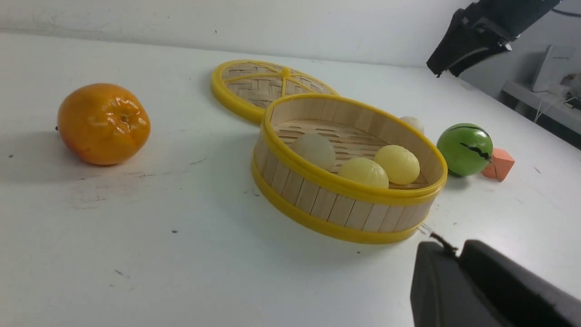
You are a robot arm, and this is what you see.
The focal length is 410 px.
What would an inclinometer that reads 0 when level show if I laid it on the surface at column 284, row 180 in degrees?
88°
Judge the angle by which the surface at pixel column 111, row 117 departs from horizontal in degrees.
43°
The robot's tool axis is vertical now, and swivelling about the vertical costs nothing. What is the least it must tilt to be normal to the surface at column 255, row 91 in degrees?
12°
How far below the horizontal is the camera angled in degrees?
30°
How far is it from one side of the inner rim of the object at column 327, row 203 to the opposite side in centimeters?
21.6cm
